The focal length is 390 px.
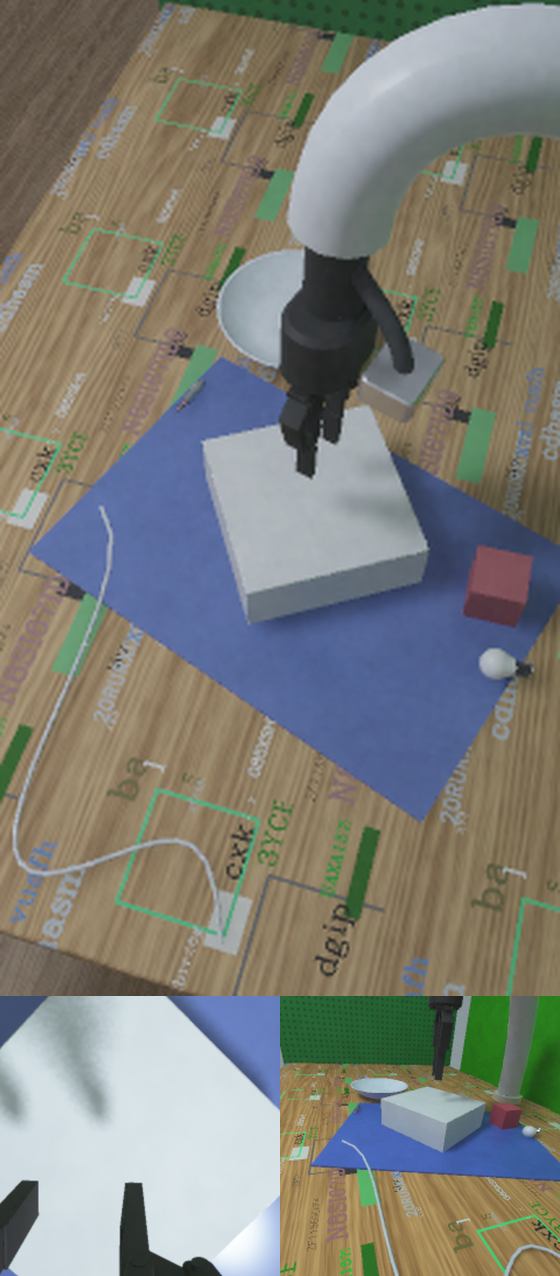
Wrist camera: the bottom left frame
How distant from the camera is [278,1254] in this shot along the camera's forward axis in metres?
0.29

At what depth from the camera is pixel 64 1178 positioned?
0.686 feet

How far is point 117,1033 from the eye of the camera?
0.19 meters

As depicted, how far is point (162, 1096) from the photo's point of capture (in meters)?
0.20

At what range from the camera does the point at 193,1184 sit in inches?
8.34

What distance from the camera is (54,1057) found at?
19.3cm
